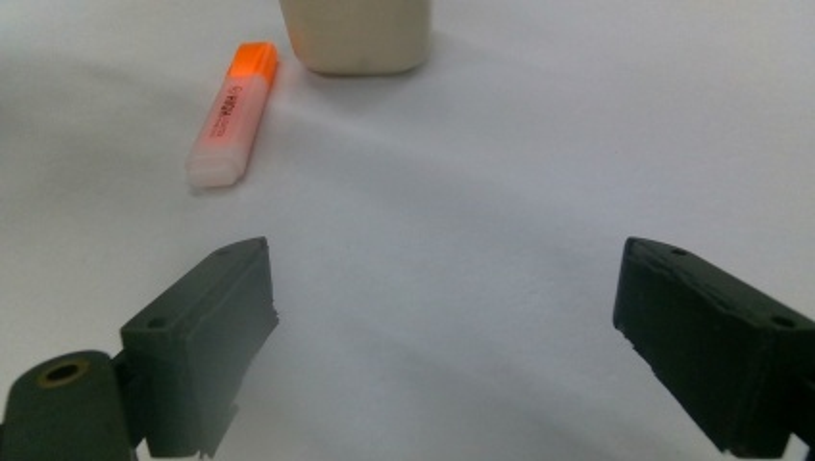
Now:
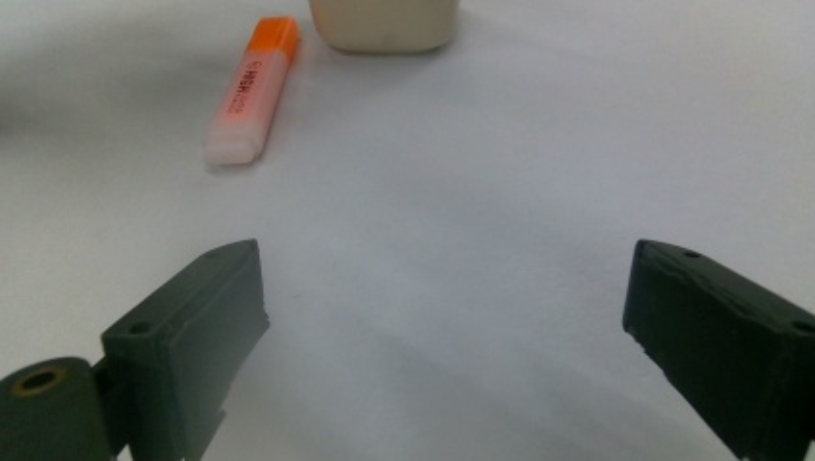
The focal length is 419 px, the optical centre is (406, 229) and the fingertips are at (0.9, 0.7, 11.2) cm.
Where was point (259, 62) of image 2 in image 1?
[240, 87]
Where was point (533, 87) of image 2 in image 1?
[506, 103]
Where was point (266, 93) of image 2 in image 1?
[247, 117]
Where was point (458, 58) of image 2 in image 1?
[433, 77]
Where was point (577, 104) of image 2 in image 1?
[550, 118]
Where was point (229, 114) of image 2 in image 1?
[211, 138]
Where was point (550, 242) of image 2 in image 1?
[537, 246]
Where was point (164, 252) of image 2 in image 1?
[152, 272]
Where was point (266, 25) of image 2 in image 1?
[246, 51]
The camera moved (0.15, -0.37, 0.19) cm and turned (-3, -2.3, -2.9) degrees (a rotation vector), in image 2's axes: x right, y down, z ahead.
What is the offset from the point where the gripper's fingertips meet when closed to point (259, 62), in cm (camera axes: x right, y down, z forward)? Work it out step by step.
In image 1: (240, 87)
Lens distortion: small
Without the rotation = (240, 87) rotated by (3, 2.3, 2.9) degrees = (264, 56)
Parallax in y = 56 - 62 = -6 px, too small to triangulate
Estimated depth ≈ 21.5 cm
Right of the camera = (x - centre x) * depth / focal length = (259 - 406) * 21.5 / 419 = -7.5 cm
Down from the camera = (y - centre y) * depth / focal length = (62 - 229) * 21.5 / 419 = -8.6 cm
From the fingertips = (right, down, depth) - fingertips = (-7.5, -8.6, 21.5) - (0.9, 0.7, 11.2) = (-8.4, -9.3, 10.3) cm
Between the fingers? no
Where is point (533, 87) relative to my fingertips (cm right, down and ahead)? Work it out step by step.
In image 1: (506, 103)
Lens distortion: small
Without the rotation = (506, 103) rotated by (3, 2.3, 2.9) degrees = (533, 83)
Parallax in y = 83 - 87 = -4 px, too small to triangulate
Estimated depth ≈ 21.1 cm
Right of the camera = (x - centre x) * depth / focal length = (533 - 406) * 21.1 / 419 = 6.4 cm
Down from the camera = (y - centre y) * depth / focal length = (87 - 229) * 21.1 / 419 = -7.2 cm
From the fingertips = (right, down, depth) - fingertips = (6.4, -7.2, 21.1) - (0.9, 0.7, 11.2) = (5.5, -7.9, 9.9) cm
Between the fingers? no
